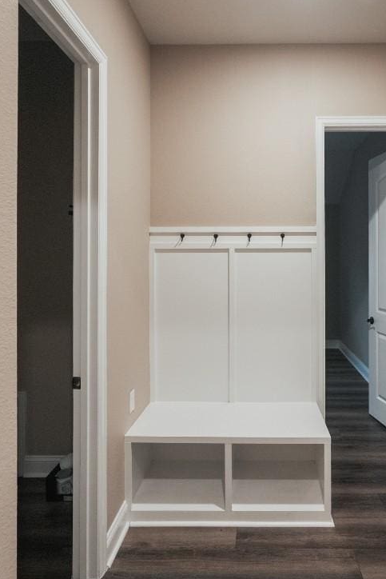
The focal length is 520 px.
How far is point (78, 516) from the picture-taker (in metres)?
2.14

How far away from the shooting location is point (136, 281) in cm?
291

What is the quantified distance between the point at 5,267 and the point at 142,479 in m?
2.03

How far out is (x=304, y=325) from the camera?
128 inches

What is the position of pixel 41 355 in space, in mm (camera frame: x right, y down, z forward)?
(-955, 417, 3280)

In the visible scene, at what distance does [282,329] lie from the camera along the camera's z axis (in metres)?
3.25

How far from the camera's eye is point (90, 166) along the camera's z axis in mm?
2163

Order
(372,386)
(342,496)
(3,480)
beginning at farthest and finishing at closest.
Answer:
(372,386)
(342,496)
(3,480)

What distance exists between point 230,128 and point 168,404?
1.76 meters

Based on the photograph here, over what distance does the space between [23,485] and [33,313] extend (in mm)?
1042

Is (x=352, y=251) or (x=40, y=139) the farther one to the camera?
(x=352, y=251)

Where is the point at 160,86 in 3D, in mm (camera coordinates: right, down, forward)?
(-206, -1273, 3272)

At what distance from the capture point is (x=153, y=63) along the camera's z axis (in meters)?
3.28

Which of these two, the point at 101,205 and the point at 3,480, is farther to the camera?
the point at 101,205

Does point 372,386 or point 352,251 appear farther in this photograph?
point 352,251

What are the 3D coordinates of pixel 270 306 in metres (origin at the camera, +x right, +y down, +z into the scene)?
(0.48, 0.11, 3.25)

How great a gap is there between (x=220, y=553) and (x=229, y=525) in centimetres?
27

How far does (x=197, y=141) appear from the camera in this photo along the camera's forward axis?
327cm

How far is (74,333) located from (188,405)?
1.24m

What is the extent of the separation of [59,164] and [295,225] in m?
1.52

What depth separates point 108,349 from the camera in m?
2.30

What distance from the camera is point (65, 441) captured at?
326 cm

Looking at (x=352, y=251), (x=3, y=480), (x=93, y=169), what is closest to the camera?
(x=3, y=480)
